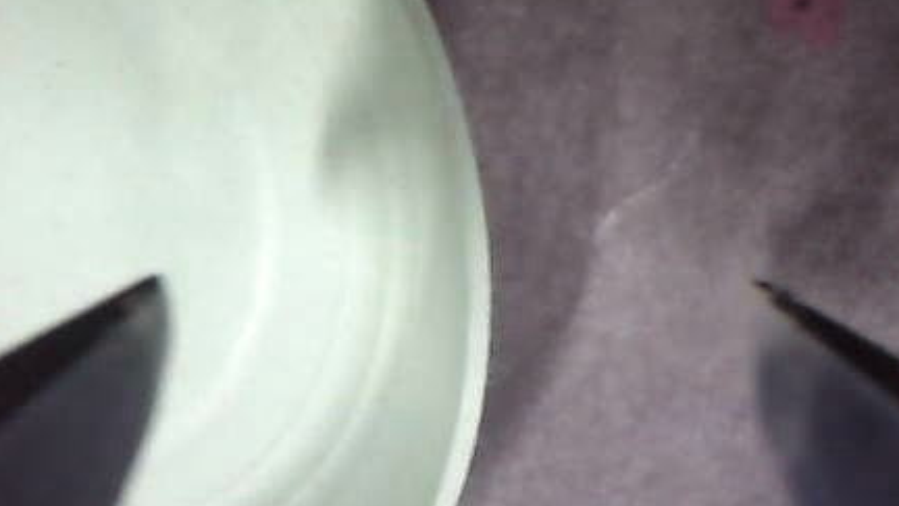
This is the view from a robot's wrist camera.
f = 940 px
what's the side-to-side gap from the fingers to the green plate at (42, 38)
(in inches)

3.0 inches to the left

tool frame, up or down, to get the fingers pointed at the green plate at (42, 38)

up

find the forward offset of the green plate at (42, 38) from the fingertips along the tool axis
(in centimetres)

~4.5 centimetres

